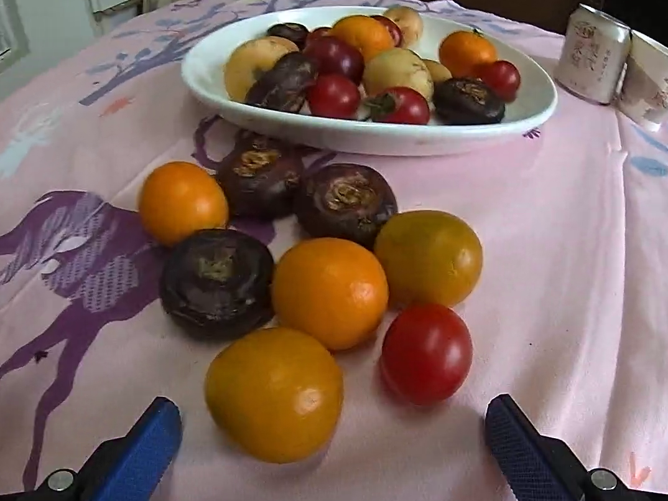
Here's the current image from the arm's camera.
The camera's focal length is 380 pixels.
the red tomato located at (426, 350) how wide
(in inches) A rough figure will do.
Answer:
~1 inch.
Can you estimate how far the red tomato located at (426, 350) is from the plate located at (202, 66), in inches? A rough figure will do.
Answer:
~9 inches.
